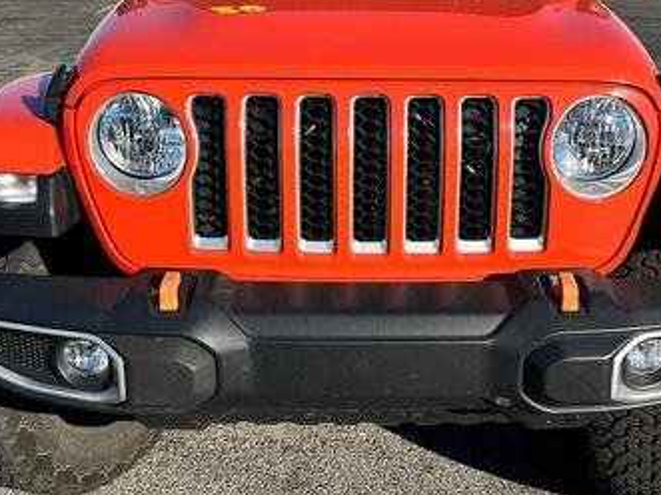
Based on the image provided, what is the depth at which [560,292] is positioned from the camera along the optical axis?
7.31 feet

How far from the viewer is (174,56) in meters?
2.34

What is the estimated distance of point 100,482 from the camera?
298cm

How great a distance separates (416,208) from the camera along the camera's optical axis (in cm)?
238

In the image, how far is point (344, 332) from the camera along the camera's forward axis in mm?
2157

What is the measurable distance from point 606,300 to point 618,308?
0.03 meters

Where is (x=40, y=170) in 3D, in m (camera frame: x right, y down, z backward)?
(-0.71, -0.19, -2.41)

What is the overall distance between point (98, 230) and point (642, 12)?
24140mm

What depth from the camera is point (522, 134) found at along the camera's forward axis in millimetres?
2317

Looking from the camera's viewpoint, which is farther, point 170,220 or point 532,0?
point 532,0

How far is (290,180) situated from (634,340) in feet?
2.85

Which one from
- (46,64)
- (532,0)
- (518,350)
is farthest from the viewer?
(46,64)

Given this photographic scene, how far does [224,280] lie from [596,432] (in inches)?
46.1

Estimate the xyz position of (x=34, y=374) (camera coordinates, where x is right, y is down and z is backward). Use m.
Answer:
(-0.69, 0.29, -2.34)

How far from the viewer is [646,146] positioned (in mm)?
2348

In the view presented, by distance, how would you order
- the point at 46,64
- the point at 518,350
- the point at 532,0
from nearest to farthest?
1. the point at 518,350
2. the point at 532,0
3. the point at 46,64

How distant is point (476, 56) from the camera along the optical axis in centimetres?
230

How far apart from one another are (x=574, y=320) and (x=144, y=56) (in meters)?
1.19

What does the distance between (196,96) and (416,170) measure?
552mm

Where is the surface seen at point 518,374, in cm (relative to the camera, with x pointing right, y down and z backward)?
(42, 28, -217)

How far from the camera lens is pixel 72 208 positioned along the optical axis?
2455 millimetres

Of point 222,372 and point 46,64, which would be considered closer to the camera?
point 222,372
